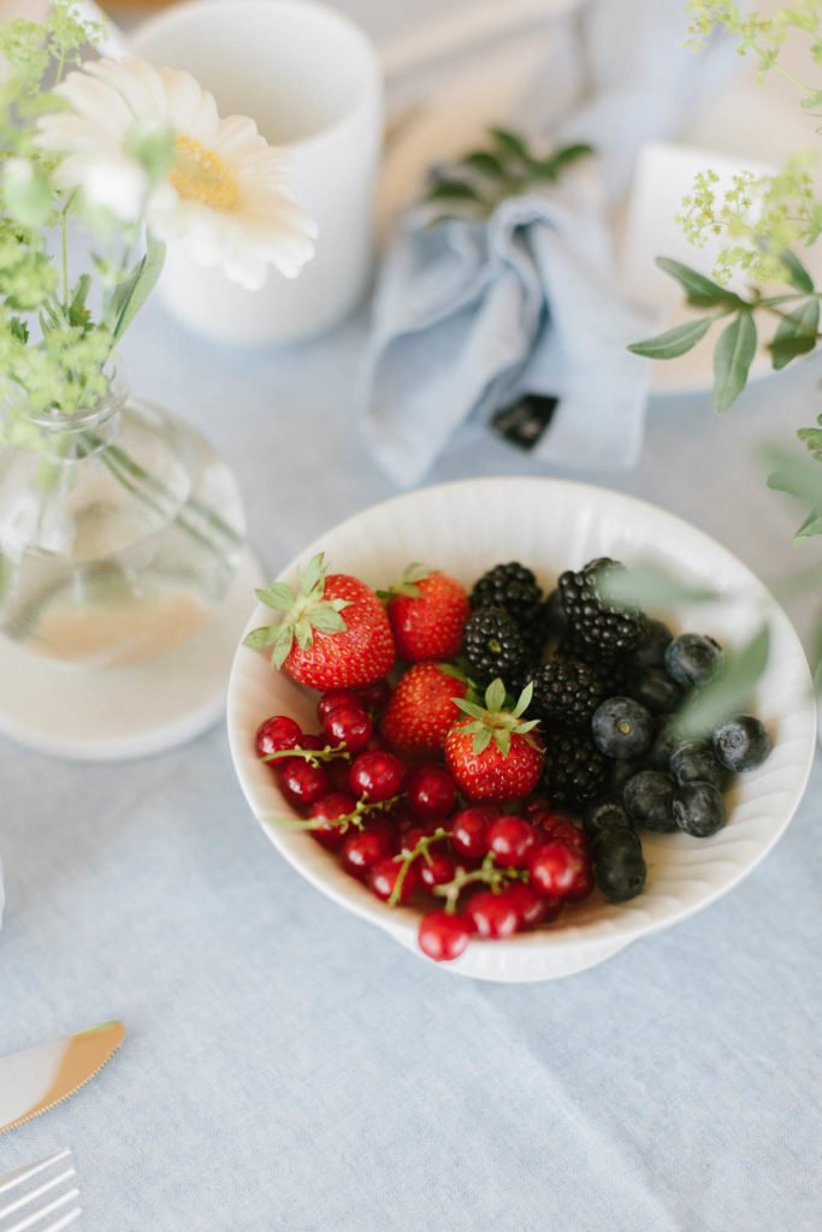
The estimated depth of the blackberry seen at (x=599, y=612) from the camera is 43.6 centimetres.
The vector from the blackberry seen at (x=599, y=612) to the strawberry seen at (x=326, y=629) has a length of 7.6 centimetres.
When the sprig of green foliage seen at (x=497, y=175) and the strawberry seen at (x=326, y=629) are compared by camera distance, the farther is the sprig of green foliage.
The red currant stem seen at (x=331, y=821) appears at a camera distance of 41.0 centimetres.
The white daisy flower is at a depth of 38.8 centimetres.
